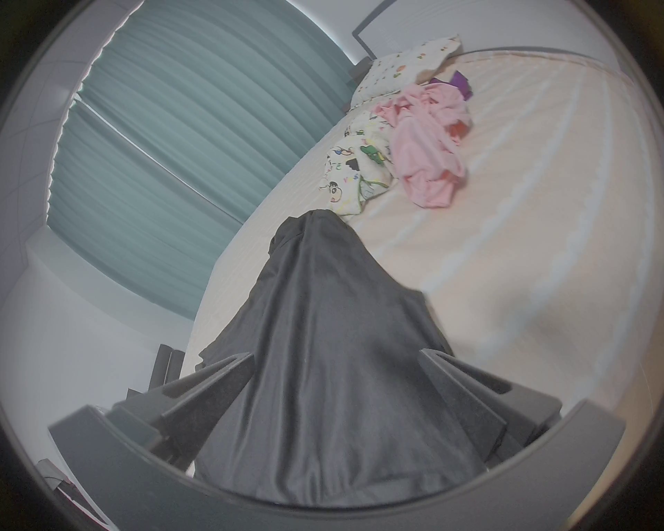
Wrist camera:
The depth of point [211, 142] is 1.095 m.
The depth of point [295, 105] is 1.135 m.
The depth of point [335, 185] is 0.305 m.
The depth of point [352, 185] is 0.281 m.
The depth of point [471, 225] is 0.151 m.
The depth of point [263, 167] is 1.354 m.
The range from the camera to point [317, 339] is 0.202 m.
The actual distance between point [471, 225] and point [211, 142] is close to 1.742 m.
